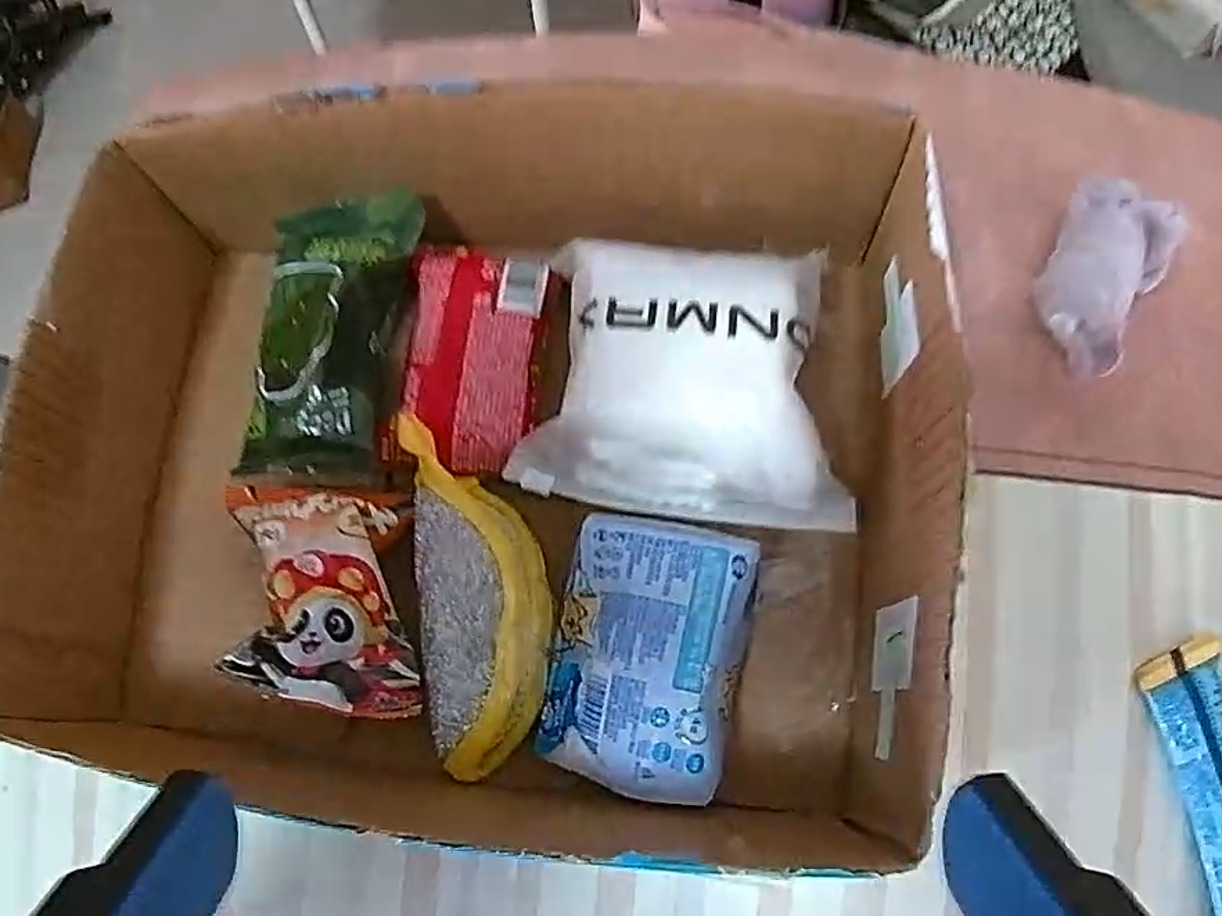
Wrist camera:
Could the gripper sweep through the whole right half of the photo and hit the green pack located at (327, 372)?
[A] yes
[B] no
B
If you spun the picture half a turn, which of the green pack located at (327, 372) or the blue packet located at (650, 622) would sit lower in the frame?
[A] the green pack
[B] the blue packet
A
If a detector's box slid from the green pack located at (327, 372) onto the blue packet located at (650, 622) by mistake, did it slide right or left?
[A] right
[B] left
A
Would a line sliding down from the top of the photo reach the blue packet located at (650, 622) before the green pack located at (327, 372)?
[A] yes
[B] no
B
